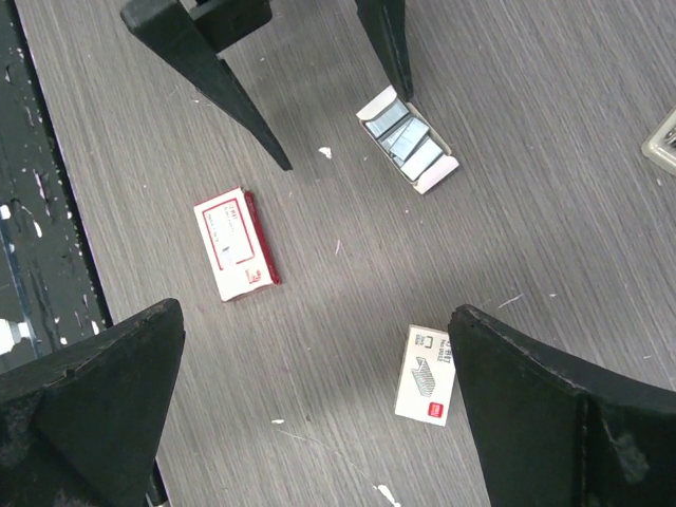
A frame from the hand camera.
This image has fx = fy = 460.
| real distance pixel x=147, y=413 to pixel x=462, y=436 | 223 millimetres |
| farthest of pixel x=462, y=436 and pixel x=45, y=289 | pixel x=45, y=289 |
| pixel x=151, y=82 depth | 335 millimetres |
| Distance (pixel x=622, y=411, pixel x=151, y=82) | 357 millimetres |
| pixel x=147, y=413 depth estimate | 118 millimetres |
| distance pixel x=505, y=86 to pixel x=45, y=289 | 358 millimetres |
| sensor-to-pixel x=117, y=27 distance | 343 millimetres |
